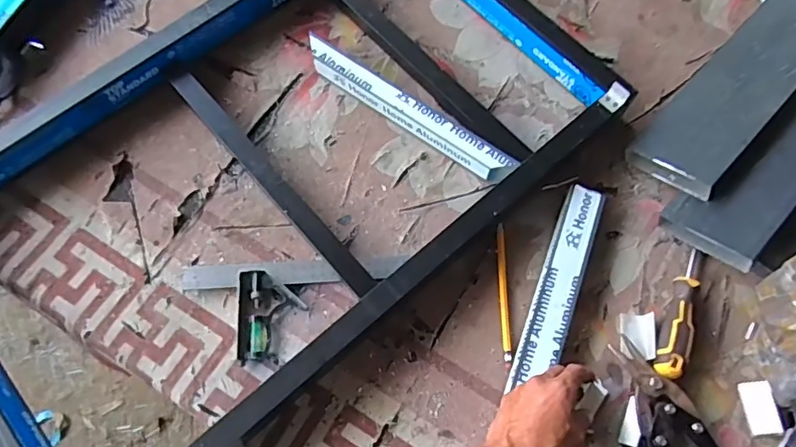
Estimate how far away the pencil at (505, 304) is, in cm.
59.9
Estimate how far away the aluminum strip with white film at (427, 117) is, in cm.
66.3
